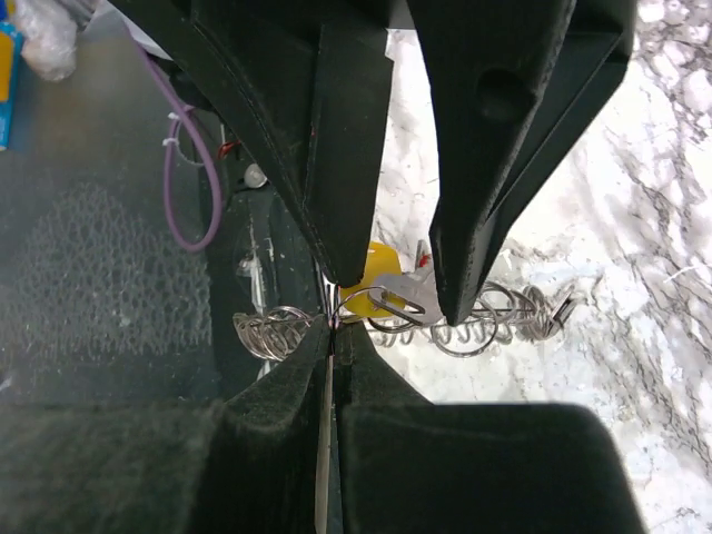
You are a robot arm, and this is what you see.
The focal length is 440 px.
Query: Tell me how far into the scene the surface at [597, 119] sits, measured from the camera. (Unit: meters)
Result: 0.395m.
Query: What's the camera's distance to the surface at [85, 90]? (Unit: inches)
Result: 24.0in.
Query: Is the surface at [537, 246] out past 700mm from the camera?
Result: No.
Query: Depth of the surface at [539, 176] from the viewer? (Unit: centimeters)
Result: 11.4cm.
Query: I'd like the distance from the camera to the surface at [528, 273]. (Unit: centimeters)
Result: 38.5cm.
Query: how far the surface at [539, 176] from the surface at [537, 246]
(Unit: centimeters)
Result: 29.6cm.
